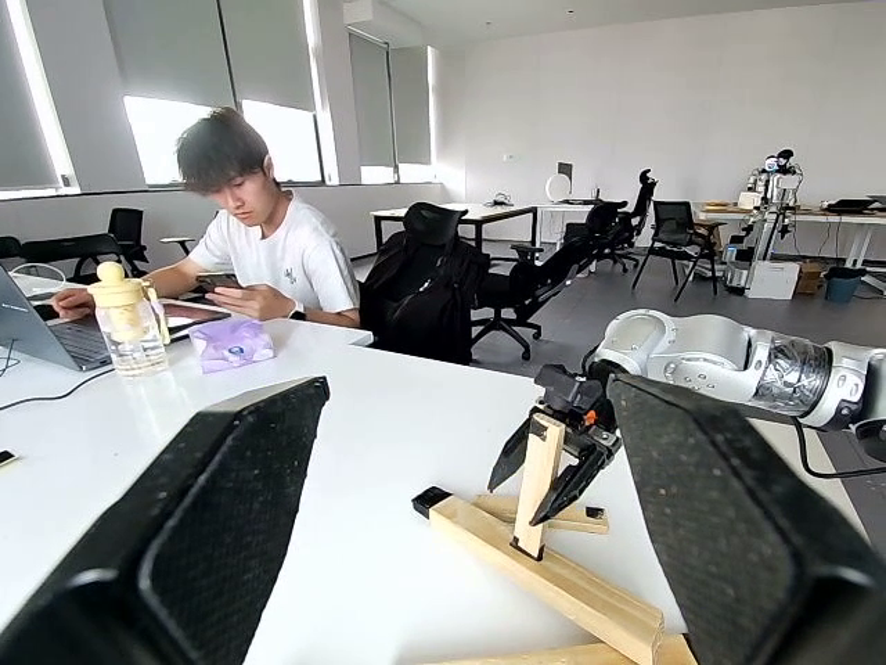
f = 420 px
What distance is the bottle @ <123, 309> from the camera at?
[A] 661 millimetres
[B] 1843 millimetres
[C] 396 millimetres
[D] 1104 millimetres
[A]

